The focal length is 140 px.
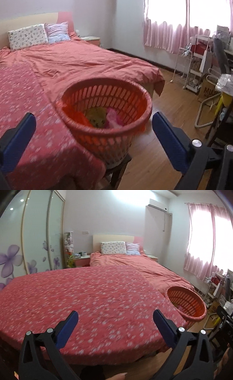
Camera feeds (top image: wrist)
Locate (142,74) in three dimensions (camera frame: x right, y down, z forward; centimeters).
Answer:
(24.0, -17.6, 125.8)

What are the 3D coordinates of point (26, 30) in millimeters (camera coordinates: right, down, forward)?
(-1512, -1068, 1855)

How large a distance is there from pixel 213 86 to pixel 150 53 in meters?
1.634

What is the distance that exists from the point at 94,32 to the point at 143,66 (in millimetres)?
2250

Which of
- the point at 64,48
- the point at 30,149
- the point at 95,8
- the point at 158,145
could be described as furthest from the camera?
the point at 95,8

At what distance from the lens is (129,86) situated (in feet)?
1.710

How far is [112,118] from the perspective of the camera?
1.852 ft

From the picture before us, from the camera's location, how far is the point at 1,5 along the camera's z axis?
148.0 centimetres

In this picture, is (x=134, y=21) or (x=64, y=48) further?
(x=134, y=21)

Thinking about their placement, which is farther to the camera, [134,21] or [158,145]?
[134,21]

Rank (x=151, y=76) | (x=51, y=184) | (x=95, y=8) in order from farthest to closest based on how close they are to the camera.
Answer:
(x=95, y=8), (x=151, y=76), (x=51, y=184)

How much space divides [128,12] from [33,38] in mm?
2151

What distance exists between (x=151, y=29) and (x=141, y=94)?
100.09 inches

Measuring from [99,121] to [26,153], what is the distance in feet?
1.195

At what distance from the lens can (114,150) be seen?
0.397 m

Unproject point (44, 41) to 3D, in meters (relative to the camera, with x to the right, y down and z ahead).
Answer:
(-1.221, -0.906, 2.072)

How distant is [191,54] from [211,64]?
0.378 meters

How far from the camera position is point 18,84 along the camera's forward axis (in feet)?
1.410

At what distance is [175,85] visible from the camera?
218.2 cm

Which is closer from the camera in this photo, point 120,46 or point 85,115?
point 85,115

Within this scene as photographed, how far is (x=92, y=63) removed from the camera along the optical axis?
1389 millimetres

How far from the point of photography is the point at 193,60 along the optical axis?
6.278ft

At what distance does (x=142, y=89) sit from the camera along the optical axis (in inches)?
18.66
